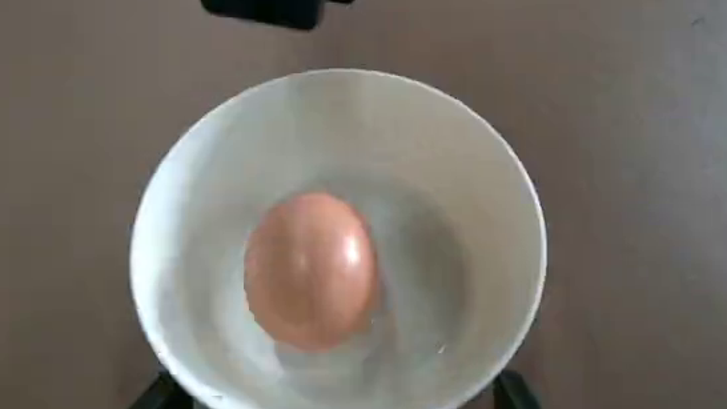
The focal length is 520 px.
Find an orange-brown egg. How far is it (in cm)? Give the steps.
Location: (310, 272)
Edges: (311, 193), (311, 352)
Apparent span = 352 - 193 = 159 px
Physical span ≈ 4.9 cm
Depth = focal length * physical span / apparent span = 520 * 4.9 / 159 = 16.0 cm
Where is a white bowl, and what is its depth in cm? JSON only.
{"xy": [480, 171], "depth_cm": 17.0}
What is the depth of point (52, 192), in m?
0.206
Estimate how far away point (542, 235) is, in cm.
14.5
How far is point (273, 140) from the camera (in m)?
0.179
